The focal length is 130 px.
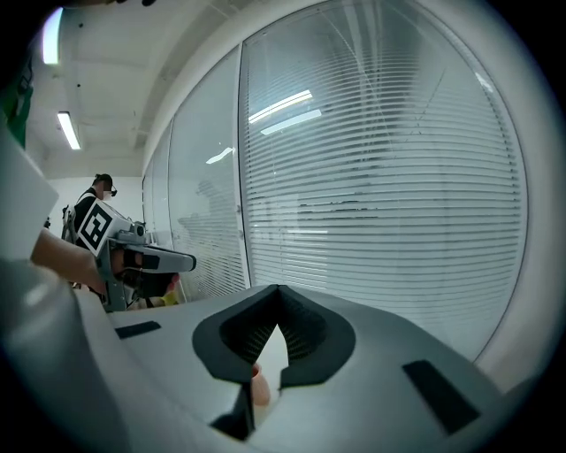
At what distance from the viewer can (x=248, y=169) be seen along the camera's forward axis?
1.731ft

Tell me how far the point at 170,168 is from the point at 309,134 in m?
1.402

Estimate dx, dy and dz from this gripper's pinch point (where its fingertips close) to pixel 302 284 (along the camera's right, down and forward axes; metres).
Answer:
(0.082, 0.169, 0.345)

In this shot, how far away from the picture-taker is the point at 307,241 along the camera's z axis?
43.1 cm

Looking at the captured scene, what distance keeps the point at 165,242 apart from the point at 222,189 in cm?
137.0

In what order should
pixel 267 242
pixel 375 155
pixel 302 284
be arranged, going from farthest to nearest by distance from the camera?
pixel 267 242
pixel 302 284
pixel 375 155

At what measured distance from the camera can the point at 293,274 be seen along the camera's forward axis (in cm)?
46.8

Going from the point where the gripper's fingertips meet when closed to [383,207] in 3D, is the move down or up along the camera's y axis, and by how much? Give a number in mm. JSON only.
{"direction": "up", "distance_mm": 94}

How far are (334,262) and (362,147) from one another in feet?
1.148

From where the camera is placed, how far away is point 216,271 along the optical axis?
28.77 inches

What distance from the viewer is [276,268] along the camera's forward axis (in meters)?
0.505

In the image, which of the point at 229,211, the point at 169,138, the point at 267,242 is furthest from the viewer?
the point at 169,138

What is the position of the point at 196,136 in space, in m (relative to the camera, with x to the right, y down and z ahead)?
(-0.584, -0.597, 0.741)

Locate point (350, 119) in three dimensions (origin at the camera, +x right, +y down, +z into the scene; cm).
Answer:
(21.0, -31.3, 31.6)

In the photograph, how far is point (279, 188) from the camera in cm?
46.7

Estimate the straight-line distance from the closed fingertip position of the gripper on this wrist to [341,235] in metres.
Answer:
0.324

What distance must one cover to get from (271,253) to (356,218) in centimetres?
32.8

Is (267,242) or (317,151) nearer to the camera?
(317,151)

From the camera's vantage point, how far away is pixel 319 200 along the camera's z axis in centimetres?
39.8

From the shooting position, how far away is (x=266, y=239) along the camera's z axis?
20.27 inches

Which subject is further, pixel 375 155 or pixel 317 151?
pixel 317 151

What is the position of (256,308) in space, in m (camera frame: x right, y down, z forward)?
(-0.016, 0.055, 0.077)

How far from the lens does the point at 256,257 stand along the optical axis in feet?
1.807

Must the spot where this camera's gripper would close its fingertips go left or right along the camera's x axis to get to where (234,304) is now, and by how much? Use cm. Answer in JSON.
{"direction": "left", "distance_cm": 2.0}

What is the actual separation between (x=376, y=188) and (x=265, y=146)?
410mm

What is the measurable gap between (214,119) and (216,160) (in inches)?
11.50

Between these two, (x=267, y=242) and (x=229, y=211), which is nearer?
(x=267, y=242)
